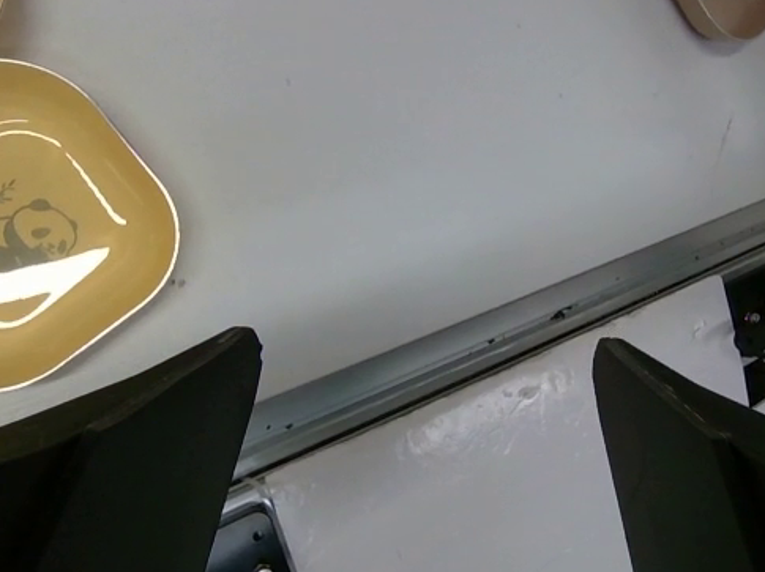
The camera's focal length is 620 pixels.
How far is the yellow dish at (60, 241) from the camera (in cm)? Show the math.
Physical span ≈ 14.5 cm
Opposite edges: (61, 78), (61, 364)
Span in pixels = 364 − 78 = 286 px
Distance from the camera = focal length × physical span / span in pixels = 620 × 14.5 / 286 = 31.4 cm
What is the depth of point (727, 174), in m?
0.556
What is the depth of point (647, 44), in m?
0.521
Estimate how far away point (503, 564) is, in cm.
43.8
